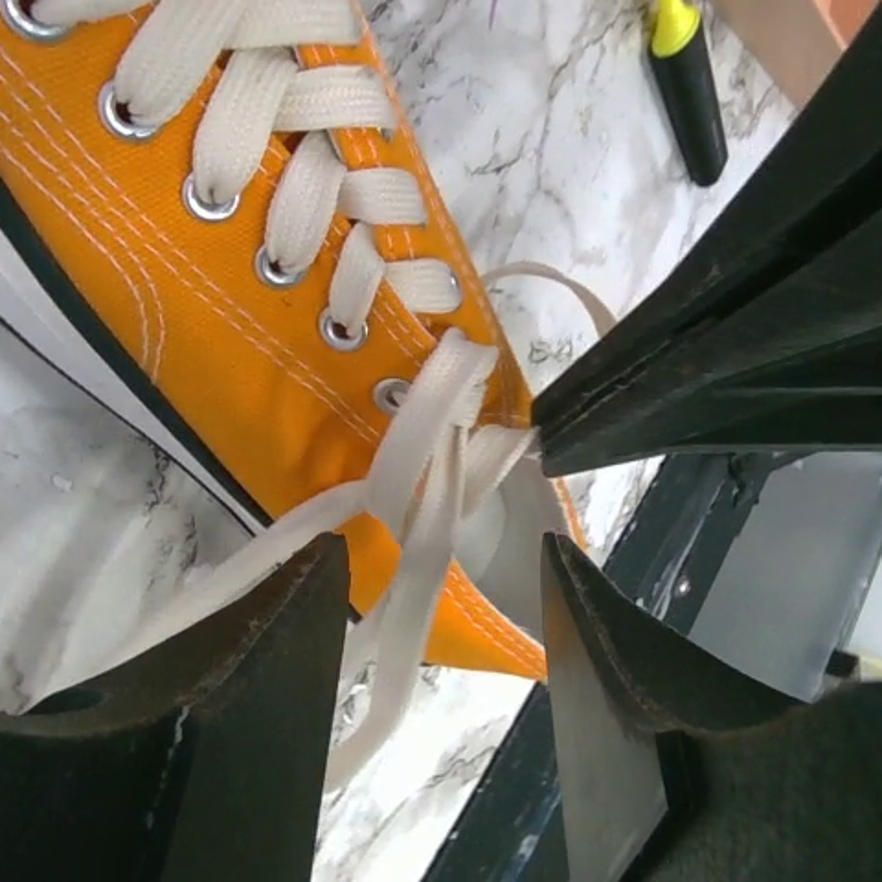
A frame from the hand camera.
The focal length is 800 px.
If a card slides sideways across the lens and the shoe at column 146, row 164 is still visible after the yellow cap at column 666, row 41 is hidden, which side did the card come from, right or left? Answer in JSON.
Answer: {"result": "right"}
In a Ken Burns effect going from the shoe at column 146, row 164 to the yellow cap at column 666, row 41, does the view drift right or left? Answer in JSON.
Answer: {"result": "right"}
